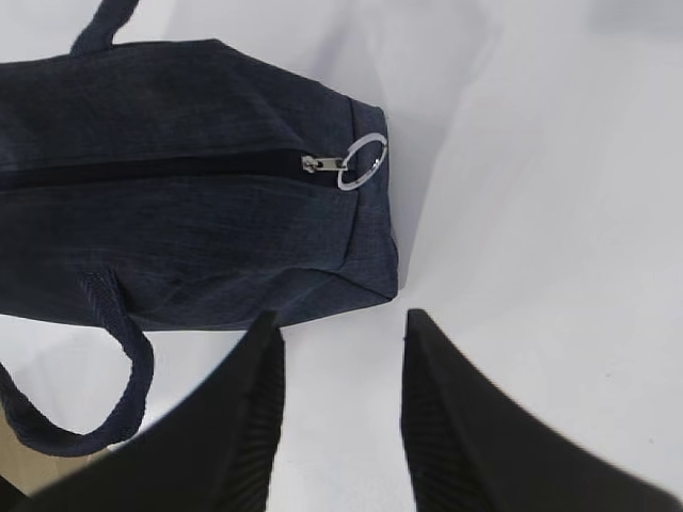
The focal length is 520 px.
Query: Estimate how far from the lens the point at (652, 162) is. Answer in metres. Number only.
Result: 0.280
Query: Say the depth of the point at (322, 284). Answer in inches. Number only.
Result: 10.7
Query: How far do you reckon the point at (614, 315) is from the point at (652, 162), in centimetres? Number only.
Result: 8.3
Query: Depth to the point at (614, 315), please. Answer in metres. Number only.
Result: 0.282
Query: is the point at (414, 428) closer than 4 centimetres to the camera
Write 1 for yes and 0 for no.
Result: 0
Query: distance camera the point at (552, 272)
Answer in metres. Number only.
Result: 0.296
